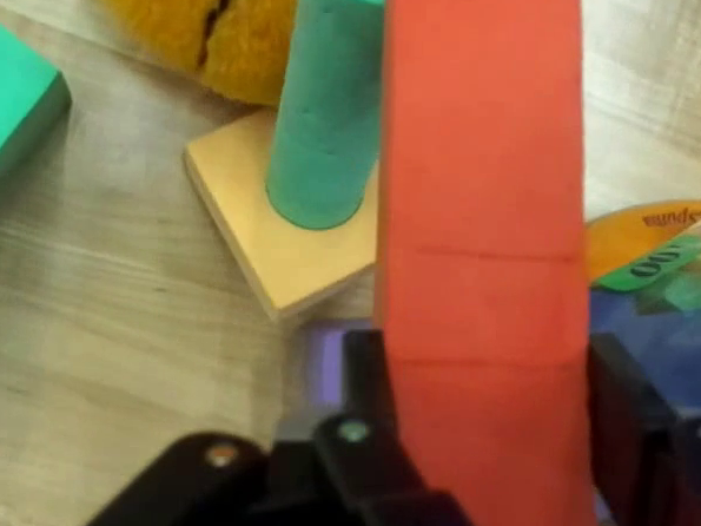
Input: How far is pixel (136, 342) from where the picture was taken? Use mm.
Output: 363 millimeters
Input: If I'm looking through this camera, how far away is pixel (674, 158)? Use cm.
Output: 41.9 centimeters
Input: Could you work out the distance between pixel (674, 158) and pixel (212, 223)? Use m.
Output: 0.222 meters
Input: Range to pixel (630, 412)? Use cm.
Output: 13.8 centimeters
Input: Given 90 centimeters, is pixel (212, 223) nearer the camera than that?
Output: Yep
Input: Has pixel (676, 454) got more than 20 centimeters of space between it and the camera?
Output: Nope
